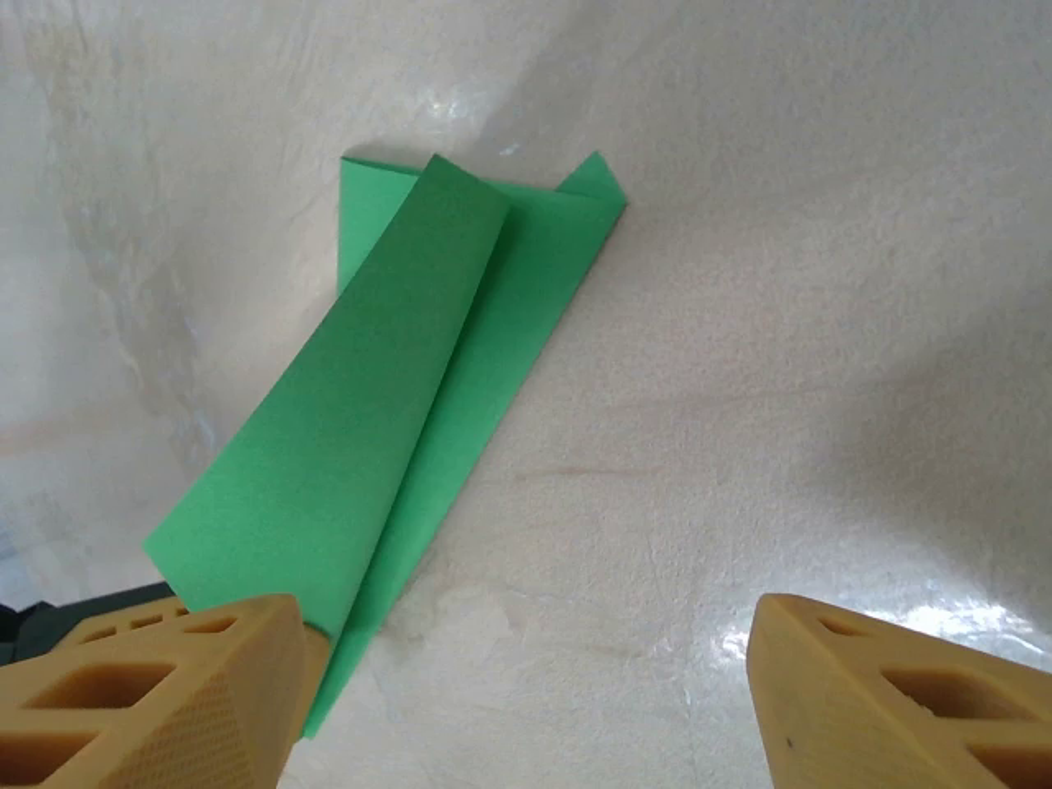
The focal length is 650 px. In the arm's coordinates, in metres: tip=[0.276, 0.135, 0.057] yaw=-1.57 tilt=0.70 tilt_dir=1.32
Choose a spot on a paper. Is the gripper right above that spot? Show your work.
Paper: at (403, 446)
Going straight down, the gripper lands at: (678, 506)
Error right in the picture ≈ -0.054 m
Error up in the picture ≈ 0.006 m
Picture right, in the arm's axes = (cos(yaw), sin(yaw)) = (cos(-1.57), sin(-1.57)) = (0.001, -1.000)
Picture up, in the arm's axes = (-sin(yaw), cos(yaw)) = (1.000, 0.001)
Move = error right × picture right + error up × picture up = -0.054 × (0.001, -1.000) + 0.006 × (1.000, 0.001) = (0.006, 0.054) m
Goal = tip + move = (0.276, 0.135) + (0.006, 0.054) = (0.282, 0.189) m
Length of the move = √(0.006² + 0.054²) = 0.054 m
Lined up (within 0.02 m)? 0.054 ≥ 0.02, so no
